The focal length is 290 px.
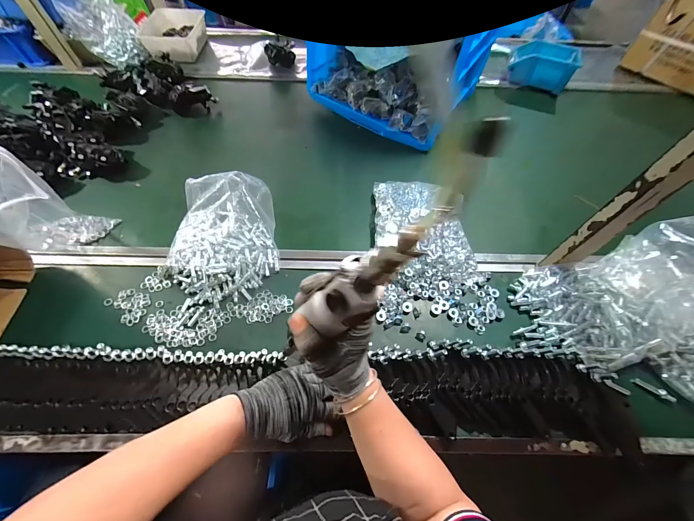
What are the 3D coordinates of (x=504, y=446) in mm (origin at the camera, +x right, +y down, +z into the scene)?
(225, 265, 416)

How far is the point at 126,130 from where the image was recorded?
2.359ft

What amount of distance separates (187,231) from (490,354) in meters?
0.56

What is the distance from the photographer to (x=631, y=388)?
0.47 meters

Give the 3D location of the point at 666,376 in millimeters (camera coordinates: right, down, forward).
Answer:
(504, 183, 460)

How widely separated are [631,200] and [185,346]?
26.42 inches

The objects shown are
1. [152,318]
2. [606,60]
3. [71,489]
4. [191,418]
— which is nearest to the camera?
[71,489]

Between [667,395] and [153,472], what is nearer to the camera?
[153,472]

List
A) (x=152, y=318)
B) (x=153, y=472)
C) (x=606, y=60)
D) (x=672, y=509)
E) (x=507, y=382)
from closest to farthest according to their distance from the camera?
1. (x=153, y=472)
2. (x=507, y=382)
3. (x=152, y=318)
4. (x=672, y=509)
5. (x=606, y=60)

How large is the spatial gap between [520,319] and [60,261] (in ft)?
2.76

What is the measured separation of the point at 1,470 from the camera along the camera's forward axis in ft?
1.43

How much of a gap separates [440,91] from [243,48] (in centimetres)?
74.4

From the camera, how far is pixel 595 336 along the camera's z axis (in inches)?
18.37

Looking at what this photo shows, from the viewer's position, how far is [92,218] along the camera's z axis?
585mm

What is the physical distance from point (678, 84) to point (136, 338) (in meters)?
1.60

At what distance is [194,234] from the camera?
20.94 inches

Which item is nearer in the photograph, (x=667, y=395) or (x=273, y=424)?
(x=273, y=424)

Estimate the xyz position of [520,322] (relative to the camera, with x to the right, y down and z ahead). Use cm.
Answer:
(29.8, 10.7, 50.2)

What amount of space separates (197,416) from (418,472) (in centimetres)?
25.3

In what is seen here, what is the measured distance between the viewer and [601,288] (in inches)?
19.09

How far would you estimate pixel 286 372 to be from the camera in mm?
410

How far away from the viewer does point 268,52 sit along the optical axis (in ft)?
2.94

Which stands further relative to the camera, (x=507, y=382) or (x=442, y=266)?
(x=442, y=266)
